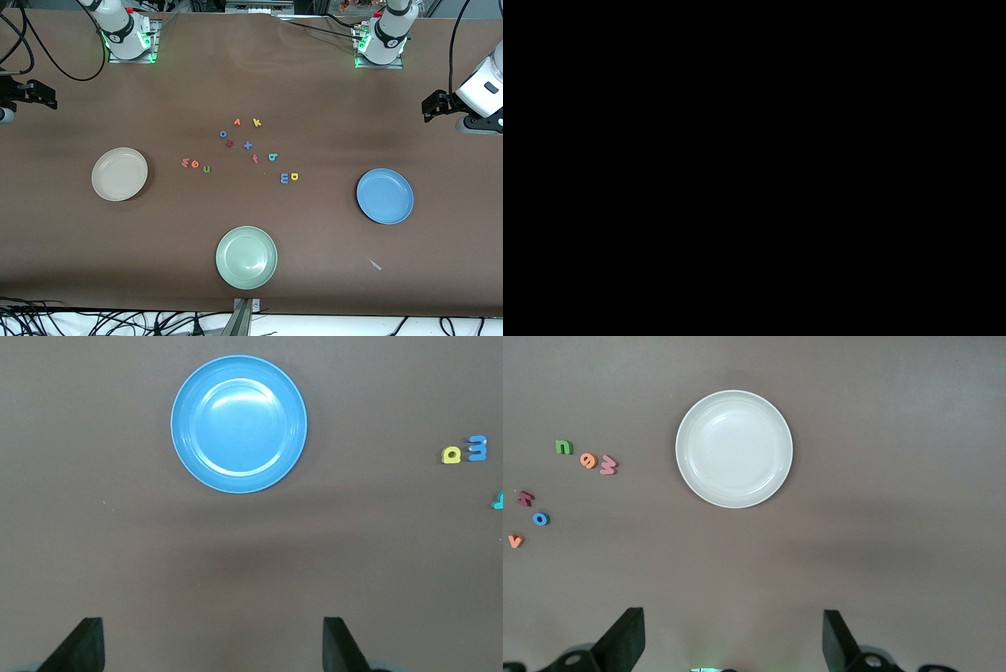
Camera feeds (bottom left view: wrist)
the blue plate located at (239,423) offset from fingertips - right by 0.5in; up by 4.6in; forward by 15.8in
